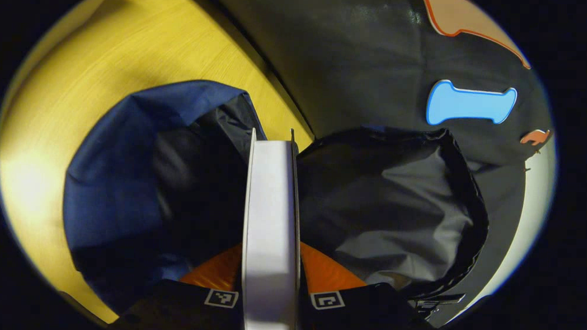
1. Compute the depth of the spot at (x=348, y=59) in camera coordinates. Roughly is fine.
approximately 26 centimetres
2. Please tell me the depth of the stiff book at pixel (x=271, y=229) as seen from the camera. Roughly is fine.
approximately 12 centimetres
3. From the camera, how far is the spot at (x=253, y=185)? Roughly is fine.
approximately 13 centimetres
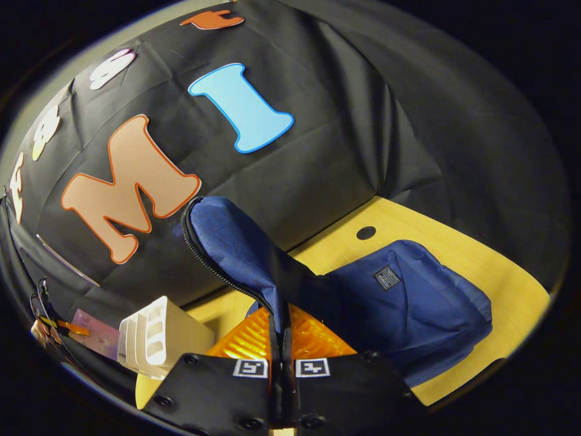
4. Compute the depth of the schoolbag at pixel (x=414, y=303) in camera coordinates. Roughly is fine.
approximately 21 centimetres
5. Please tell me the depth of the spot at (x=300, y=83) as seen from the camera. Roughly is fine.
approximately 39 centimetres
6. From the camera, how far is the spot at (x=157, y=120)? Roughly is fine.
approximately 33 centimetres
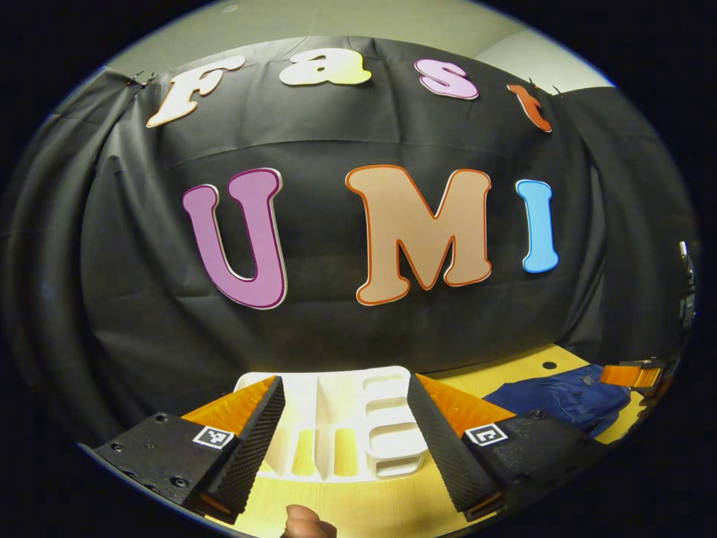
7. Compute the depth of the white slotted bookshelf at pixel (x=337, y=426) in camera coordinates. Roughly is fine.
approximately 44 centimetres
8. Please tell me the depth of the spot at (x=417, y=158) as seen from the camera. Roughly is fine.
approximately 47 centimetres
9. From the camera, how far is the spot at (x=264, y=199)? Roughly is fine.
approximately 34 centimetres
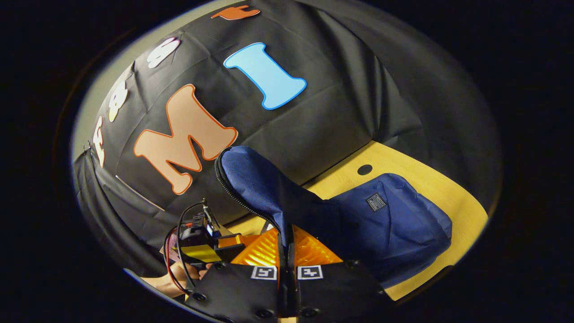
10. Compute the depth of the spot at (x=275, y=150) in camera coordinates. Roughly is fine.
approximately 46 centimetres
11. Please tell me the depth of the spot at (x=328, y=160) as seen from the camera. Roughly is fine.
approximately 50 centimetres
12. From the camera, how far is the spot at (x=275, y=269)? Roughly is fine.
approximately 7 centimetres
